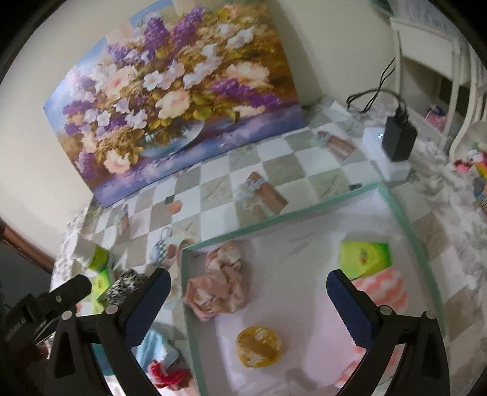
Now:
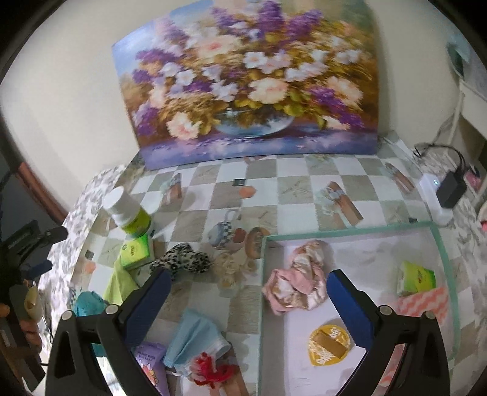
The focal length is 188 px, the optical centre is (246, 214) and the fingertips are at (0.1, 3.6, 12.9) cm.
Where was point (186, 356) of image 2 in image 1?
[148, 364]
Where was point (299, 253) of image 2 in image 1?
[213, 258]
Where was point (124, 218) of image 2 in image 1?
[86, 259]
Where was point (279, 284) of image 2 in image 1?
[198, 292]
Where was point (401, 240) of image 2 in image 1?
[337, 215]
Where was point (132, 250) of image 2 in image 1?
[99, 284]
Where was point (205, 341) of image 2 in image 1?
[155, 350]
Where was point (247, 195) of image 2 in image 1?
[176, 210]
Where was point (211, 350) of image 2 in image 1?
[160, 357]
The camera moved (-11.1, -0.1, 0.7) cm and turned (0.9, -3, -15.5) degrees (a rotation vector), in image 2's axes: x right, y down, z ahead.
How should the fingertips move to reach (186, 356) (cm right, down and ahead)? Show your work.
In image 1: (148, 364)
Lens distortion: too large to triangulate
Depth ≈ 17.5 cm
Right of the camera ≈ -7.6 cm
Down from the camera ≈ 17.7 cm
From the fingertips = (right, down, depth) − fingertips = (-7.6, 17.7, 17.5) − (0.1, 3.6, 12.9) = (-7.7, 14.1, 4.6) cm
Between the fingers? no
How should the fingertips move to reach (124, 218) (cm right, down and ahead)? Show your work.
In image 1: (86, 259)
Lens distortion: too large to triangulate
Depth ≈ 26.6 cm
Right of the camera ≈ -20.4 cm
Down from the camera ≈ 0.7 cm
From the fingertips = (right, down, depth) − fingertips = (-20.4, 0.7, 26.6) − (0.1, 3.6, 12.9) = (-20.5, -2.9, 13.7) cm
Between the fingers? no
